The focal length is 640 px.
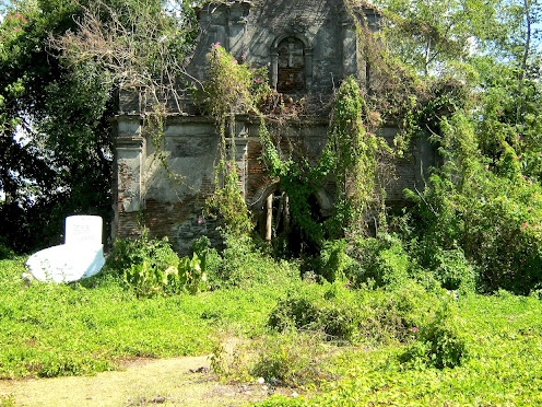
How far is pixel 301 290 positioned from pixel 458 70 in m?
8.09

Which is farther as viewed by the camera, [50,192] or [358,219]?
[50,192]

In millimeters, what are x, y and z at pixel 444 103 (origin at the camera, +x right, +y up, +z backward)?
(4016, 2323, -14901)

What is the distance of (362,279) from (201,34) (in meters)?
6.82

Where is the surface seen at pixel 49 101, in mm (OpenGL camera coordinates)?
(-6283, 2899, -17833)

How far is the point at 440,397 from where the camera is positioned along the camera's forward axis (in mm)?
5576

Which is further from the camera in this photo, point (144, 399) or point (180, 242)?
point (180, 242)

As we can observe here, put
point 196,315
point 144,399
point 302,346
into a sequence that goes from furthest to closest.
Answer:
point 196,315, point 302,346, point 144,399

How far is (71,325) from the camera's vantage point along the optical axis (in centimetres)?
872

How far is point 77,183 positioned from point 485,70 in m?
11.9

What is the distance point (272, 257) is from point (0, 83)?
977 centimetres

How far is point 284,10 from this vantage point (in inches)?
589

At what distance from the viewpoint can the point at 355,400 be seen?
548cm

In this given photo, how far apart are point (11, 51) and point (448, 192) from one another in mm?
12416

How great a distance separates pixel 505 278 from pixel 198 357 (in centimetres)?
749

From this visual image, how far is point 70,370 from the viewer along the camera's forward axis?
6968 mm

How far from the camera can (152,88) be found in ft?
46.1

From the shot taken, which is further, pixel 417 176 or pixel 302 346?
pixel 417 176

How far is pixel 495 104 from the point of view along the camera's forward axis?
14243 mm

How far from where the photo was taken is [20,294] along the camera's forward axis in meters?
10.7

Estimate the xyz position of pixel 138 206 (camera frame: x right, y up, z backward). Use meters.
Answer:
(-2.94, -0.06, -14.06)

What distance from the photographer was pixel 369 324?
322 inches

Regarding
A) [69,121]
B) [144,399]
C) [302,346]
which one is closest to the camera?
[144,399]
